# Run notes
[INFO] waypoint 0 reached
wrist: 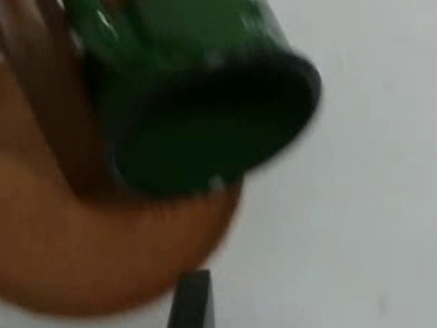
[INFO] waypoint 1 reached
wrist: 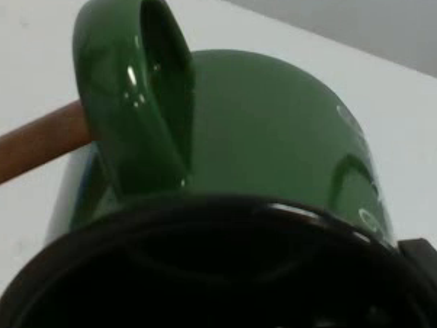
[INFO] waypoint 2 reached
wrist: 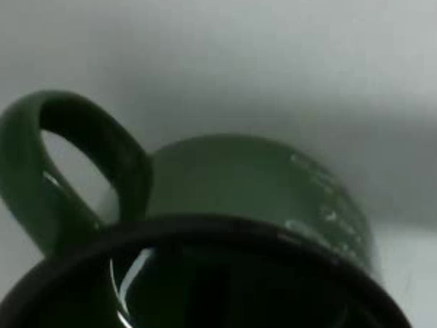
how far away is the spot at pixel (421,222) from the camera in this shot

23.3 cm

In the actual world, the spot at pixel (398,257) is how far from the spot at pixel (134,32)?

9.2 cm

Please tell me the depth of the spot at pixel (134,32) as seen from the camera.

22.1 cm

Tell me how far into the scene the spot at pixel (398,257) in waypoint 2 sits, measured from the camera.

23.7 cm

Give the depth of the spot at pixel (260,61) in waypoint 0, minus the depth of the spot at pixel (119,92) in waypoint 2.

9.3 cm

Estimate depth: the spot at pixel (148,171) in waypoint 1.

14.4 cm

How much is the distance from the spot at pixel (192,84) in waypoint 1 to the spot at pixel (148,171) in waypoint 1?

4.5 cm

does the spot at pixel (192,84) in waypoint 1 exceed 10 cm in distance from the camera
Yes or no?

Yes

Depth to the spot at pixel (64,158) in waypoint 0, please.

38.8 cm

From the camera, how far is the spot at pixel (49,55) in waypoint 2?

22.5 cm

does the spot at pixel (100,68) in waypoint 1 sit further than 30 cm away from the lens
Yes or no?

No

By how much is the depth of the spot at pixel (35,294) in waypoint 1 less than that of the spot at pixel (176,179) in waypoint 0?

23.9 cm

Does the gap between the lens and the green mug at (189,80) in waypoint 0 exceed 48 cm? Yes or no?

No

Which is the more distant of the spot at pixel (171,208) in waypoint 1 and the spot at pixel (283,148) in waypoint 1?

The spot at pixel (283,148) in waypoint 1

